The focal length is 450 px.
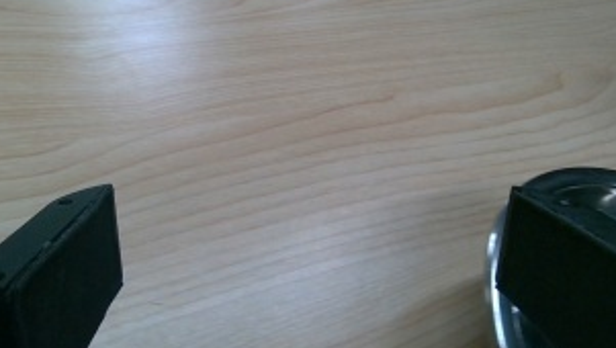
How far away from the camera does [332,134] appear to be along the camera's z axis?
0.686 ft

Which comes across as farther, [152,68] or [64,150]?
[152,68]

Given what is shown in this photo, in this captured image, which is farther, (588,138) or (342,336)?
(588,138)

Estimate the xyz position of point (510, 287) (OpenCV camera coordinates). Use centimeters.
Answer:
(4.2, 2.4, 9.6)

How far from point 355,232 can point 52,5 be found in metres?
0.18

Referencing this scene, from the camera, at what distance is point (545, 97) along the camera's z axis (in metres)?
0.28

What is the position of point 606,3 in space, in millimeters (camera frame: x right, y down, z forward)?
(250, -144, 396)

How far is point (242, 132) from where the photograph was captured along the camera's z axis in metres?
0.19

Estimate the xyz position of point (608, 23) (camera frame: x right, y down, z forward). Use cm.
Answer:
(23.7, -11.9, 37.3)

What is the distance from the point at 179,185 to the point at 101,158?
32 millimetres

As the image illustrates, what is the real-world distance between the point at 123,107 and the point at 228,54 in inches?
2.51

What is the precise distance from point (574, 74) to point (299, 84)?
19.9 centimetres

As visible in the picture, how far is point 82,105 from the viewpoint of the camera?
0.581 feet

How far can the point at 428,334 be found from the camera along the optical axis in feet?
0.53

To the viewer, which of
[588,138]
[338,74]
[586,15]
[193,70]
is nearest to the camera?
[193,70]

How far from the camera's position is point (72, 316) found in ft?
0.24

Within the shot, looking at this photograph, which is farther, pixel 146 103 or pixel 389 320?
pixel 146 103

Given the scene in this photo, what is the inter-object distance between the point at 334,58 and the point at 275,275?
0.14m

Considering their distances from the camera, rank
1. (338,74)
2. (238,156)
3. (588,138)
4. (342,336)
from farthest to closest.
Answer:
(588,138) → (338,74) → (238,156) → (342,336)

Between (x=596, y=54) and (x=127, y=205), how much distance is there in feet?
1.11

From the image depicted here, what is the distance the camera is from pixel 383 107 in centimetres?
23.2

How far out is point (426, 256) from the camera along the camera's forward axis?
18.2 centimetres

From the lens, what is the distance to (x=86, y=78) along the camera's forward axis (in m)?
0.19
